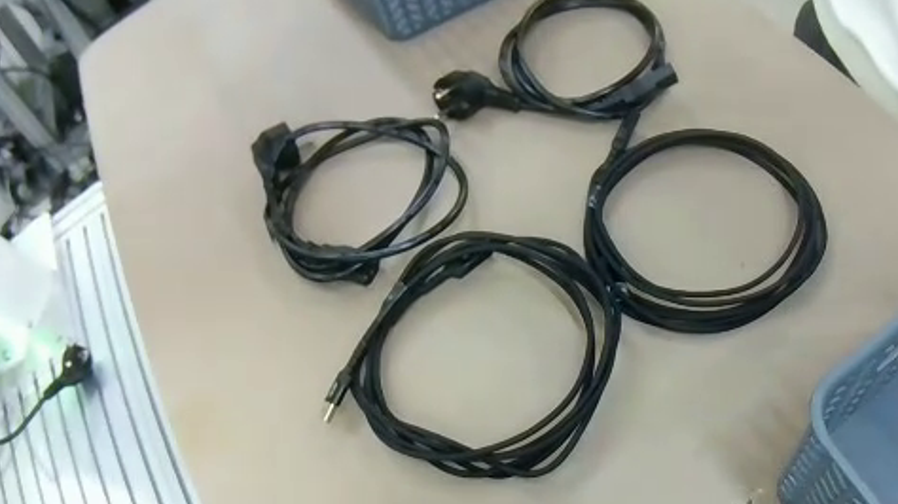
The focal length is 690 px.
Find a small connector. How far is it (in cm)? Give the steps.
Location: (463, 93)
Edges: (434, 95), (514, 95)
Size in the image = 514 - 434 = 80 px
Physical size ≈ 6.3 cm
Distance from the camera = focal length · physical size / size in the image = 690 · 6.3 / 80 = 54.3 cm
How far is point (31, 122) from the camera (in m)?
1.471
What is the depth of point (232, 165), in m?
0.539
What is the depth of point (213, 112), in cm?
57.3
